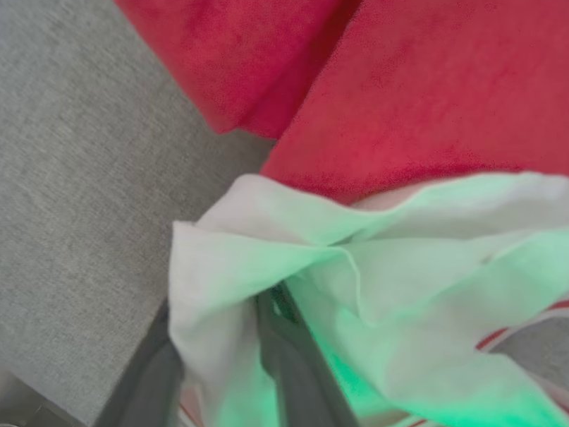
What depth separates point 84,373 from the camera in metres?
0.126

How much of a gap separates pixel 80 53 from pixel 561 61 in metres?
0.143

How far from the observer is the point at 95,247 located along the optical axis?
0.363 ft

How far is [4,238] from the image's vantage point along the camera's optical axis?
10.8 centimetres

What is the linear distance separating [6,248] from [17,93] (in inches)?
2.16

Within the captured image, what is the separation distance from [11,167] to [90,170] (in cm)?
2.8

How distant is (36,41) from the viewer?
0.309 ft

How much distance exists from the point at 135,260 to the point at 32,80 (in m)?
0.067

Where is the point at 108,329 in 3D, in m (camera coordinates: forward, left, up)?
(0.120, 0.064, -0.044)

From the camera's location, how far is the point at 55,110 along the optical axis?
0.326 feet

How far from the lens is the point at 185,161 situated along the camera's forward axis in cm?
10.8

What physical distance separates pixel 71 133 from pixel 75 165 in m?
0.010

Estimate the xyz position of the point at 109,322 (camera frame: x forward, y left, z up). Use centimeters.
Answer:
(11.9, 6.4, -4.0)

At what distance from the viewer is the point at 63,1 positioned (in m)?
0.093

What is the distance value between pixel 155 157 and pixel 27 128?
43 mm

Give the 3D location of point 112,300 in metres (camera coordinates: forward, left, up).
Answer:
(0.116, 0.061, -0.031)

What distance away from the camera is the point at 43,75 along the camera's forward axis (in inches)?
3.80

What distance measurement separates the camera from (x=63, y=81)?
0.098 m
